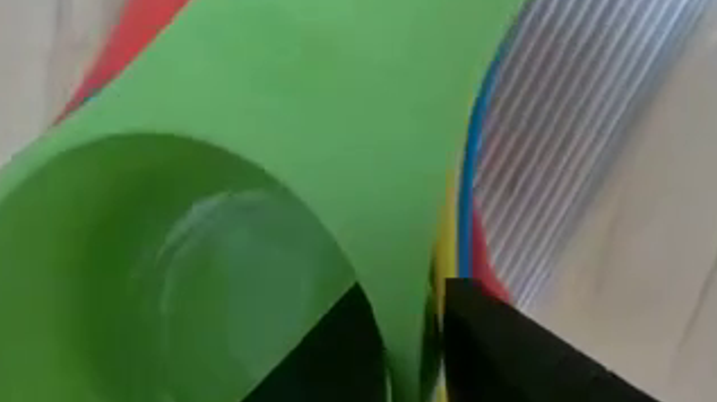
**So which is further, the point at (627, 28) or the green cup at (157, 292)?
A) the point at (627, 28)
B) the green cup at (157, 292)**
A

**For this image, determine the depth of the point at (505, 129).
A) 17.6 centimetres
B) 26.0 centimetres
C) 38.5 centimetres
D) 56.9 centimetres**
A

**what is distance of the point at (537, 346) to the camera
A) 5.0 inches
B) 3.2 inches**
B

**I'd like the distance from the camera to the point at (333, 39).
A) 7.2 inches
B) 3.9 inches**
B

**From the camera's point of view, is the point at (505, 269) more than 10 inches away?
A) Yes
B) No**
B

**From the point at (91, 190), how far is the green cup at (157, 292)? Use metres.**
0.029 metres

